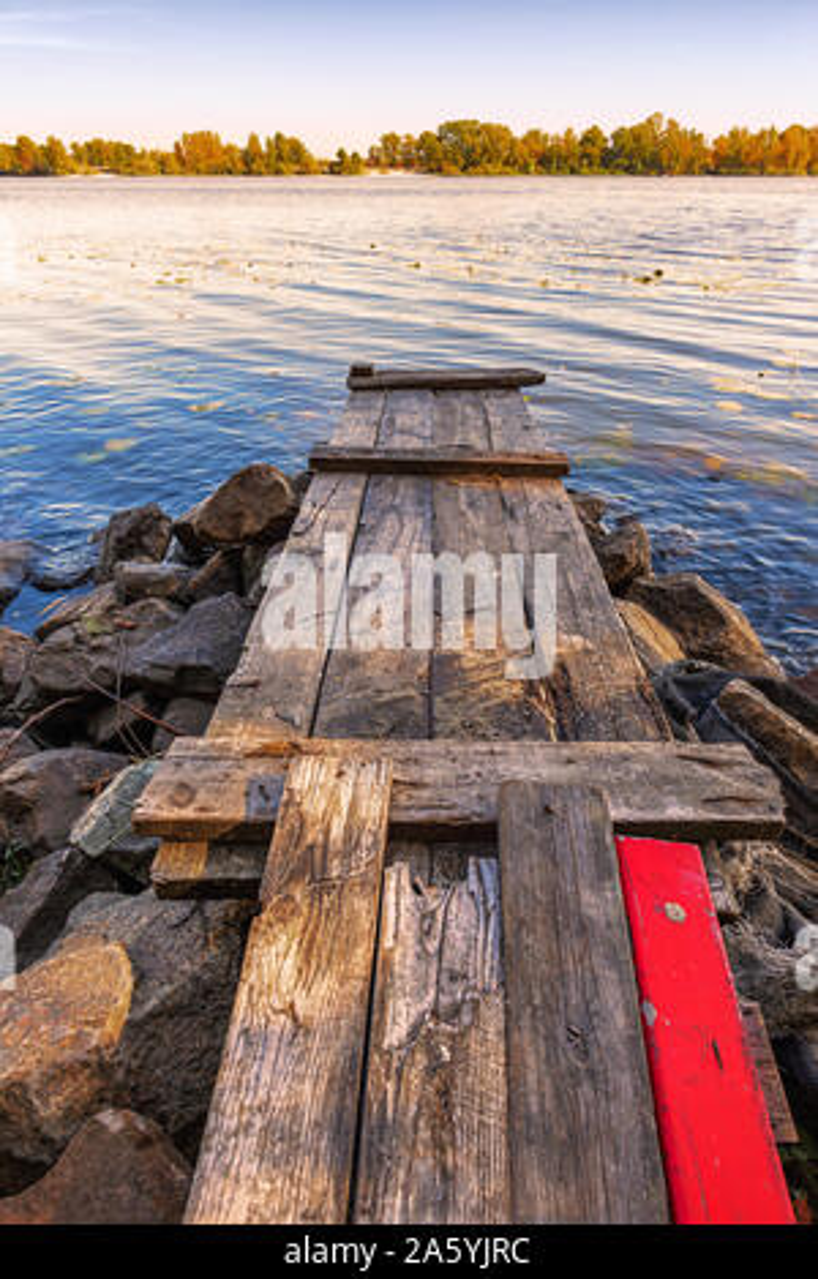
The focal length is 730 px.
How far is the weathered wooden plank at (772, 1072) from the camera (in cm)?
169.0
